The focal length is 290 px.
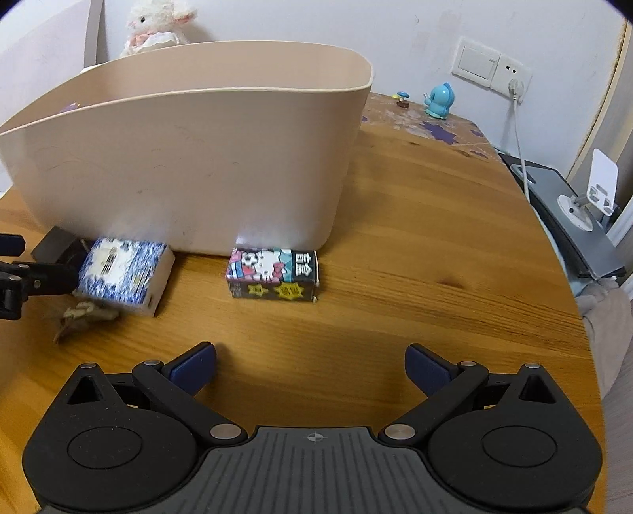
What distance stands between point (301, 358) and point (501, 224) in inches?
9.63

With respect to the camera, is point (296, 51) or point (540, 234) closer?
point (296, 51)

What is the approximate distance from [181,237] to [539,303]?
0.909 feet

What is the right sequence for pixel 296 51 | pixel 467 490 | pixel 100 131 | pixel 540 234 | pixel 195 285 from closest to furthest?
pixel 467 490, pixel 100 131, pixel 195 285, pixel 296 51, pixel 540 234

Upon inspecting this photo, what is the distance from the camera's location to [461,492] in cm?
3.7

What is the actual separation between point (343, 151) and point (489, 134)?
0.570 metres

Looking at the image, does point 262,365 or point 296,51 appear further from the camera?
point 296,51

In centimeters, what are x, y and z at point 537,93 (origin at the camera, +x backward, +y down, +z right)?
(-39.2, -38.4, 46.1)

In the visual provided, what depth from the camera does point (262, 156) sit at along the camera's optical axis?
119mm

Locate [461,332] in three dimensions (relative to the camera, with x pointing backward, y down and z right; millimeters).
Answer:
(-175, 36, 95)

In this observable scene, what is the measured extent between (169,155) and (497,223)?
0.290m

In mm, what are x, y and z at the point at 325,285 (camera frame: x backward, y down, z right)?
(-187, 5, 6)

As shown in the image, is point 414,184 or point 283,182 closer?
point 283,182

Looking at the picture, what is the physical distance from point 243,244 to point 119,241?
0.289 feet

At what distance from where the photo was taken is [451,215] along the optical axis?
0.253m

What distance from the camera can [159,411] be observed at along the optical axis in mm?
68

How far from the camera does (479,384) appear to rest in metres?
0.075

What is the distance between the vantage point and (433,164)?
31.4 cm

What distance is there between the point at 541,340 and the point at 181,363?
0.237 m

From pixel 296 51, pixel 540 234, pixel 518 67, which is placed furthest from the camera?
pixel 518 67

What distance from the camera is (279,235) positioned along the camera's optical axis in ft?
0.533

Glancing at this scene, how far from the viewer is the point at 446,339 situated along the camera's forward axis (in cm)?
17.1

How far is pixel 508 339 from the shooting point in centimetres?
17.4
